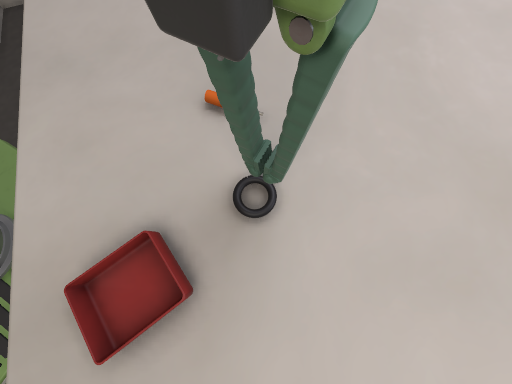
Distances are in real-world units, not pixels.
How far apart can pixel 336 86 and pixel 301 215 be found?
25.0 centimetres

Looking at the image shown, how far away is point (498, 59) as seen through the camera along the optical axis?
1.190 ft

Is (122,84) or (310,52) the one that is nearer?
(310,52)

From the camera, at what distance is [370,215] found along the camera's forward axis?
0.301 metres

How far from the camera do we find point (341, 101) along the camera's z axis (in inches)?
13.93

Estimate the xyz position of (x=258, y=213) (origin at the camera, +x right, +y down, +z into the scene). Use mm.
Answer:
(4, 32, 295)

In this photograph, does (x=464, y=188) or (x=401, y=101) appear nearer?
(x=464, y=188)

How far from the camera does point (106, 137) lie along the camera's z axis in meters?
0.355

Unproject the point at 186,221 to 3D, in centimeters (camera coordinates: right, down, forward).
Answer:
(-11.0, 4.6, 31.0)

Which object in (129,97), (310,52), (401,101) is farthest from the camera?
(129,97)

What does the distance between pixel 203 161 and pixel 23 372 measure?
1.244ft

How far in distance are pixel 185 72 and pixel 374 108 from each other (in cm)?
35.9

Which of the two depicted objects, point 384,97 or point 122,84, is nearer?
point 384,97

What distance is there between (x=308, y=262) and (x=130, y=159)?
1.112 feet

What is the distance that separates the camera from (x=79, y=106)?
0.374 metres

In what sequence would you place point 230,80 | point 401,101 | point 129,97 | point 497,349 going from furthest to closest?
point 129,97 > point 401,101 > point 497,349 > point 230,80

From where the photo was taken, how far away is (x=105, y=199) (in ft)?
1.066

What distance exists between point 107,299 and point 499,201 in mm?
600

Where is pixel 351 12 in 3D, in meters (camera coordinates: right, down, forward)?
(0.035, -0.065, 0.072)

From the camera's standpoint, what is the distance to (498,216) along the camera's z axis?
0.293m

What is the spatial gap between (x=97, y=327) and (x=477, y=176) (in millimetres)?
600

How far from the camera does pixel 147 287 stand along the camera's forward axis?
0.936 feet

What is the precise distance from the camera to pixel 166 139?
13.72 inches
